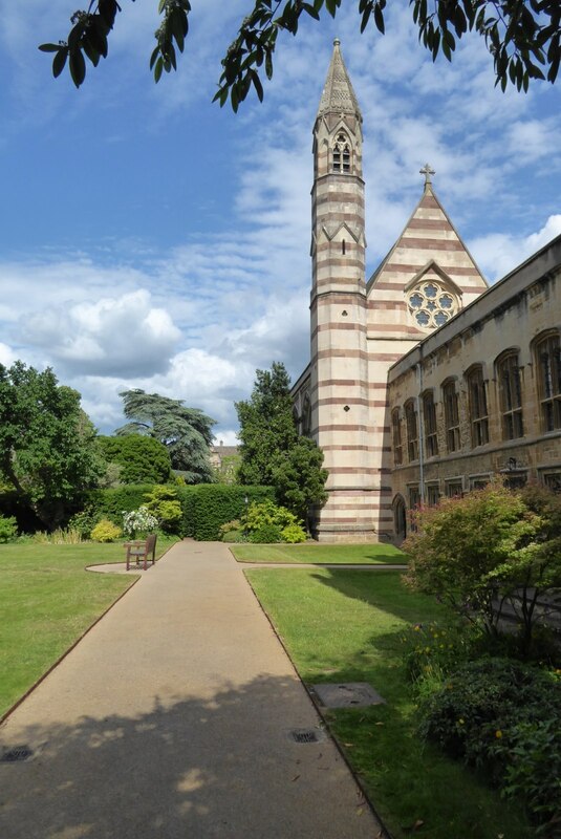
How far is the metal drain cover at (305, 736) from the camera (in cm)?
571.5
